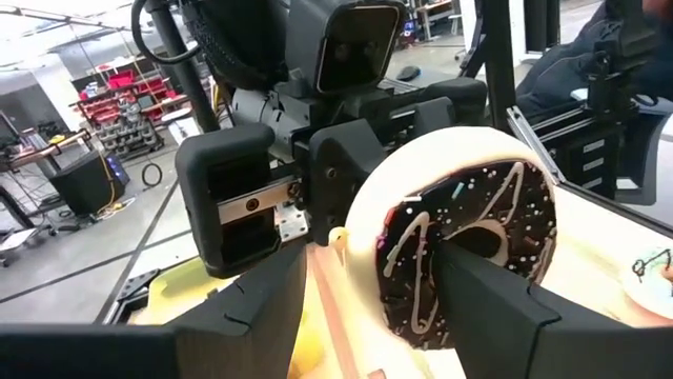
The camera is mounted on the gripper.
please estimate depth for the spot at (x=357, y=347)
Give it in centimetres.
That's 38.1 cm.
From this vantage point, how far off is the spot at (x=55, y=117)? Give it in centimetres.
I'd say 441.6 cm.
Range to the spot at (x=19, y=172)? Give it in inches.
The depth is 141.9 in.
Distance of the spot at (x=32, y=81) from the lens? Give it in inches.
Roughly 165.9 in from the viewpoint.
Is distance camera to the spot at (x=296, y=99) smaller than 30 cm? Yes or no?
yes
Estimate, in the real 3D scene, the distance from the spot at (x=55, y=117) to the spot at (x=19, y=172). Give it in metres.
Somewhere around 1.157 m.
